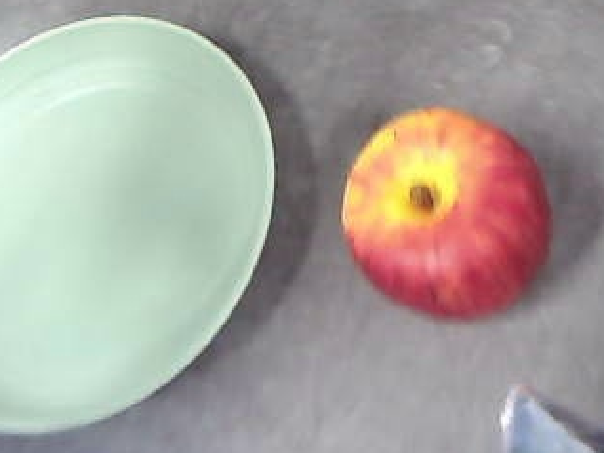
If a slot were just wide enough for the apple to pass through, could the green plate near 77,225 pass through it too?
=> No
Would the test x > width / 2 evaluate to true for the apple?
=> Yes
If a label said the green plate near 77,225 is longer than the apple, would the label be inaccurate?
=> No
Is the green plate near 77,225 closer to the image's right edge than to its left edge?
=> No
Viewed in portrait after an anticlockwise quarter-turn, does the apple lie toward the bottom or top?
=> Top
